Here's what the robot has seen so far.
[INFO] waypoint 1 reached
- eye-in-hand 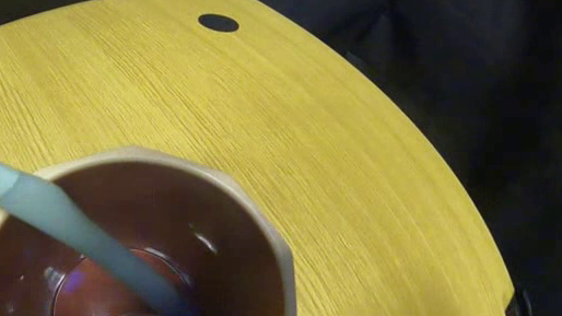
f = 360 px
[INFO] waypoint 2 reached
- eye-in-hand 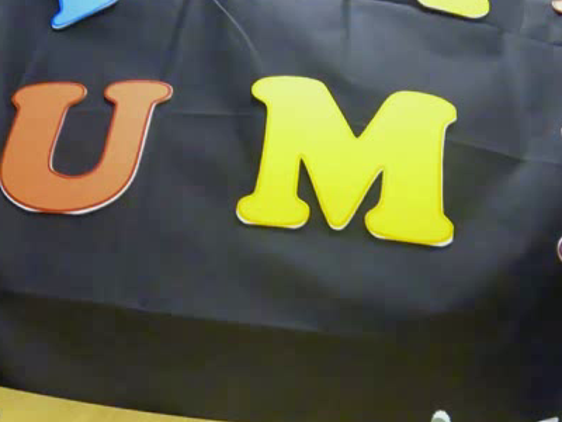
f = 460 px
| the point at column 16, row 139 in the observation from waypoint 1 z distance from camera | 13.6 inches. |
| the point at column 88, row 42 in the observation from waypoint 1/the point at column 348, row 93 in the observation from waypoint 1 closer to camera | The point at column 88, row 42 in the observation from waypoint 1. |
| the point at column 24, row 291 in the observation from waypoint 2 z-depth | 23.3 inches. |
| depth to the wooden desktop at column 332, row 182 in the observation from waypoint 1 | 21.7 inches. |
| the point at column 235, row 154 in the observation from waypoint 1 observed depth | 19.3 inches. |
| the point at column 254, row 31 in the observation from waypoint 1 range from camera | 28.2 inches. |
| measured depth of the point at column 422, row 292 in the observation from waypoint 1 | 20.6 inches. |
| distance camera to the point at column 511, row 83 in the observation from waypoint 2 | 25.1 inches. |
